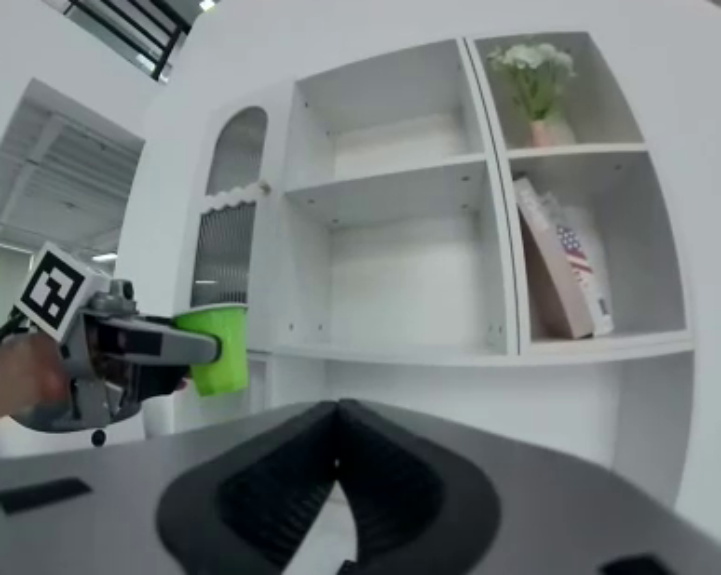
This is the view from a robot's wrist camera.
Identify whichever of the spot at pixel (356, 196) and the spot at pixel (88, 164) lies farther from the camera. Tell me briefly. The spot at pixel (88, 164), by depth.
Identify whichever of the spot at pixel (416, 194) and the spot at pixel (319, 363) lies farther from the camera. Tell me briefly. The spot at pixel (319, 363), by depth.
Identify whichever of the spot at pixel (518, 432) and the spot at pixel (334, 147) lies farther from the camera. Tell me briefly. The spot at pixel (334, 147), by depth.
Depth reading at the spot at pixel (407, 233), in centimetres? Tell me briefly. Maybe 69.7 cm.
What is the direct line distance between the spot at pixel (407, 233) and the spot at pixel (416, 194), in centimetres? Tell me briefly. 15.6 cm
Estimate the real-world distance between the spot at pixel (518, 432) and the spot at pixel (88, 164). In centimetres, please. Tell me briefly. Around 318.4 cm, point to point.
